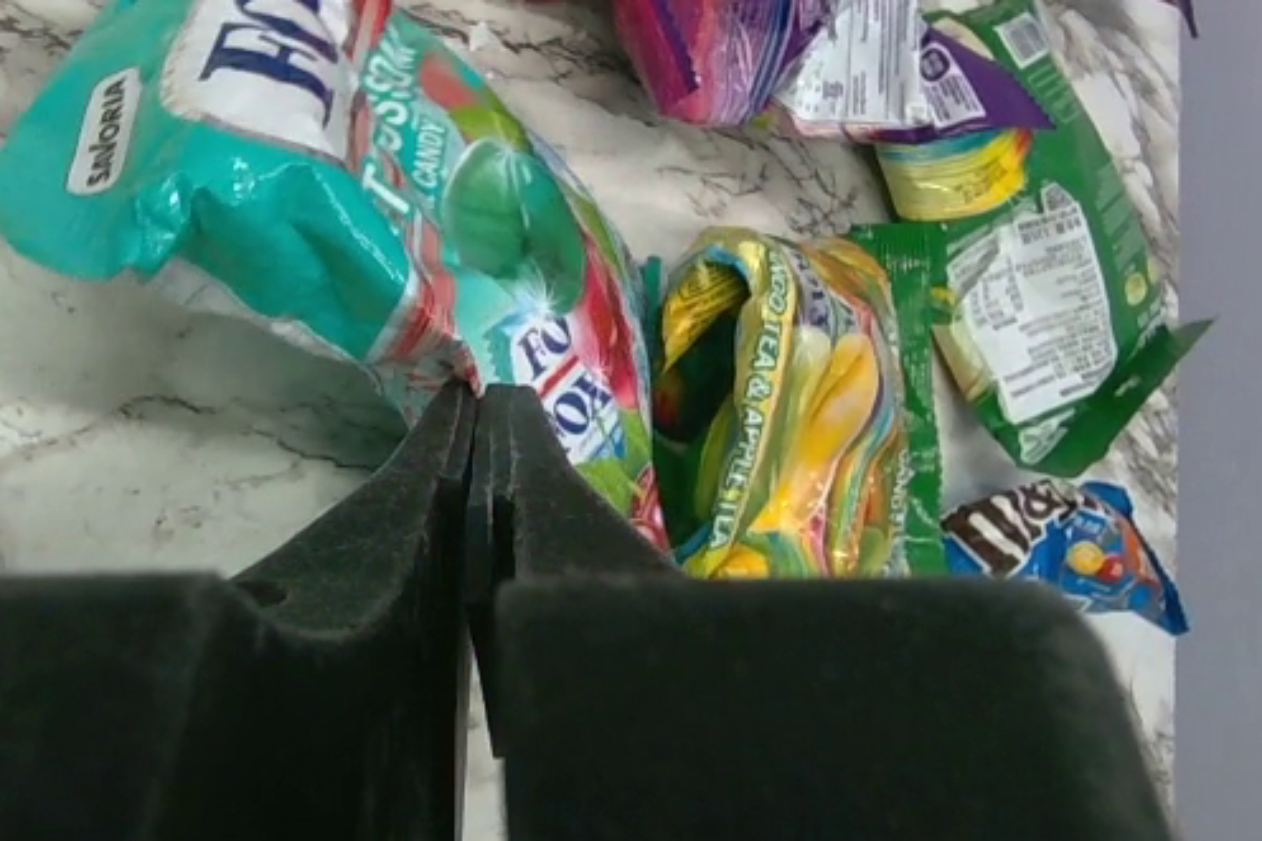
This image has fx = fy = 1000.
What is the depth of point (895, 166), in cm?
32.9
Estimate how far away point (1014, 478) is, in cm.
35.7
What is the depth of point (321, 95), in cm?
14.1
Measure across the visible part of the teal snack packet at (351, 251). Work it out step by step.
Real size ≈ 12.9 cm
Edge pixels: (95, 24), (661, 526)
Size in pixels = √((661 - 95)² + (526 - 24)²) = 757 px
